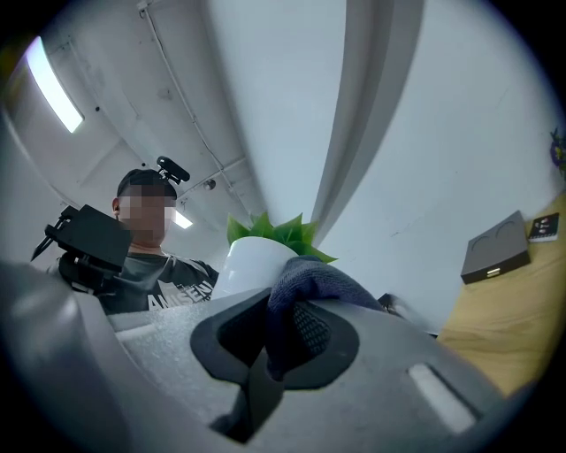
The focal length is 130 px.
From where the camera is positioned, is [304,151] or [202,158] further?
[202,158]

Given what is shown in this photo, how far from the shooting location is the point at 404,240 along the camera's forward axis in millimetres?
573

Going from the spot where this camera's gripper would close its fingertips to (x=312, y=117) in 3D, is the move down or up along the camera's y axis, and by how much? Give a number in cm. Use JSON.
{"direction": "up", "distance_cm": 53.1}

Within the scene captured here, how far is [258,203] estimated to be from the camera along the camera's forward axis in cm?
336.0

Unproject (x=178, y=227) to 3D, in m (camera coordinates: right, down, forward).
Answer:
(-2.338, 0.076, 2.578)

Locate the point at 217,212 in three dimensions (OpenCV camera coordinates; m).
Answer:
(-1.513, -0.274, 2.942)

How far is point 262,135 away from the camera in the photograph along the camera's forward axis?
1.058 metres

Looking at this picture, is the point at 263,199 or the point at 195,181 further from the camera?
the point at 263,199

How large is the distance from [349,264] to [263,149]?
4.931ft

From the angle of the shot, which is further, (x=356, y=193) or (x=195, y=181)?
(x=195, y=181)

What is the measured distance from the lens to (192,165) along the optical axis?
1823 mm

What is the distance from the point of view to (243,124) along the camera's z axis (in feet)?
4.209

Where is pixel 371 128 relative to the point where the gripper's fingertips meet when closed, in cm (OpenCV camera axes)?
(39.7, -46.9, 33.5)

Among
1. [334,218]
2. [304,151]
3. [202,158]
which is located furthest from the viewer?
[202,158]

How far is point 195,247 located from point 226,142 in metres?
2.964

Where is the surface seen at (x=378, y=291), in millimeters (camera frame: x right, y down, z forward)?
(929, 642, 1036)

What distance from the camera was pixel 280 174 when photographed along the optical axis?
47.85 inches

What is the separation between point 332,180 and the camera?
0.818 metres

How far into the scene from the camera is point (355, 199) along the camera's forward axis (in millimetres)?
794

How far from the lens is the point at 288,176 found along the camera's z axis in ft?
3.546

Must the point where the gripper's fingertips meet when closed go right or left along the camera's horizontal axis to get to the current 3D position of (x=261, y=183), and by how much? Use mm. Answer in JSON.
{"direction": "left", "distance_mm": 325}

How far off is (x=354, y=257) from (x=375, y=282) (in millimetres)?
310

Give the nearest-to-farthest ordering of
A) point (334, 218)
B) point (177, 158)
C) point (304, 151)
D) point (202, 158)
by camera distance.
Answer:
point (304, 151) < point (334, 218) < point (177, 158) < point (202, 158)

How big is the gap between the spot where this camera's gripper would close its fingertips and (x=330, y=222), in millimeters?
1230

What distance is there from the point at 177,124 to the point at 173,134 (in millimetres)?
158

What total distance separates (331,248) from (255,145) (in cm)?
147.8

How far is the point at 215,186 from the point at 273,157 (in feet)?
5.493
